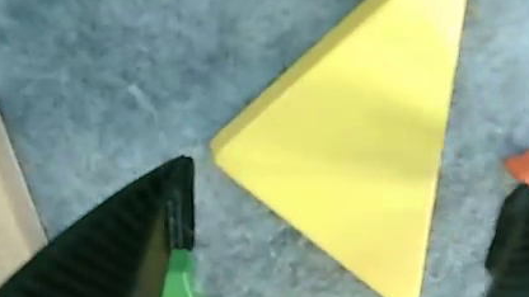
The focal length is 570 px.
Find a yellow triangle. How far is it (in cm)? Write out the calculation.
Pixel: (373, 145)
Endpoints: (264, 91), (446, 120)
Apparent size = √((446 - 264)² + (120 - 91)²) = 184 px
Actual size ≈ 3.9 cm
Depth = focal length · actual size / apparent size = 570 · 3.9 / 184 = 12.1 cm
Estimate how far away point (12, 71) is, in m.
0.13
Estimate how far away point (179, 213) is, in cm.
10.9
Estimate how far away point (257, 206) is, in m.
0.14
